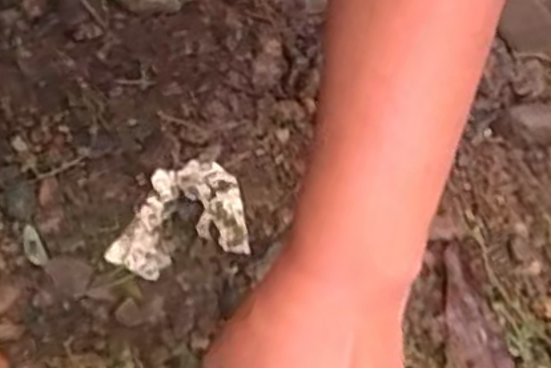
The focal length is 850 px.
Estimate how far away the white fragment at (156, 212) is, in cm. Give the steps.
Opposite edges: (104, 254), (245, 215)
Real span ≈ 9.5 cm
Apparent span = √((245 - 104)² + (254 - 215)²) = 146 px
Depth = focal length × real span / apparent span = 850 × 9.5 / 146 = 55.3 cm
